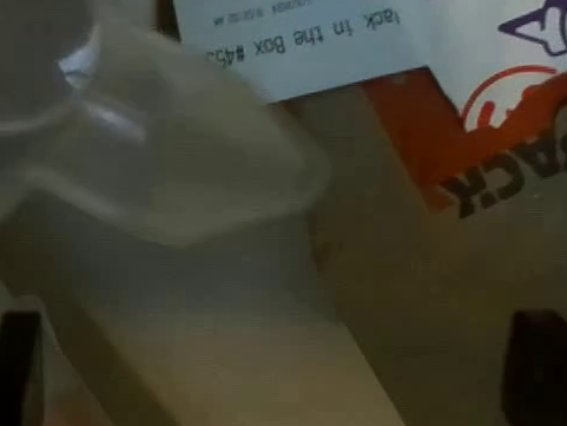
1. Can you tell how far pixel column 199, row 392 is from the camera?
0.341 m
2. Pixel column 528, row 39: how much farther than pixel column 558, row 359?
0.154 m
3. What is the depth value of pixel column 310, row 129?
0.316 m
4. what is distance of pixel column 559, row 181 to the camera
0.310 m
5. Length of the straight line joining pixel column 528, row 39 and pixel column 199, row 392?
0.173 m
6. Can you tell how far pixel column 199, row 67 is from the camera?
0.300 m
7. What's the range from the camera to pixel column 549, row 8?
0.306 m
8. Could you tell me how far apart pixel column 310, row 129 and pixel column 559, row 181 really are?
0.083 m
